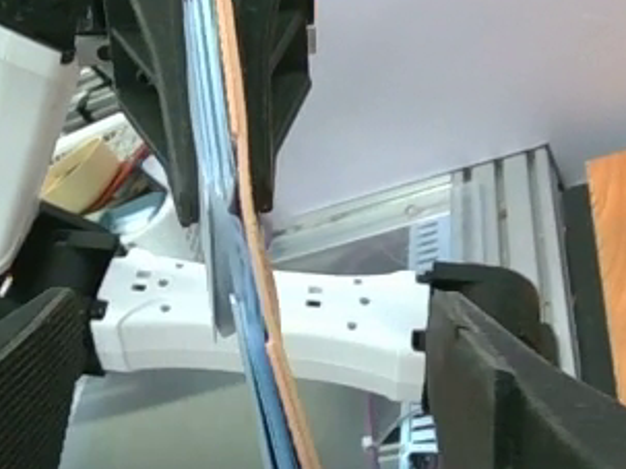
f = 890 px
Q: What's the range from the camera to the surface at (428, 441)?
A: 63.6 centimeters
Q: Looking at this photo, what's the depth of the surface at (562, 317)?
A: 65.7 centimeters
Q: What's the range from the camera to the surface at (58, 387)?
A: 13.3 centimeters
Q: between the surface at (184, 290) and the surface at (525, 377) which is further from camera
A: the surface at (184, 290)
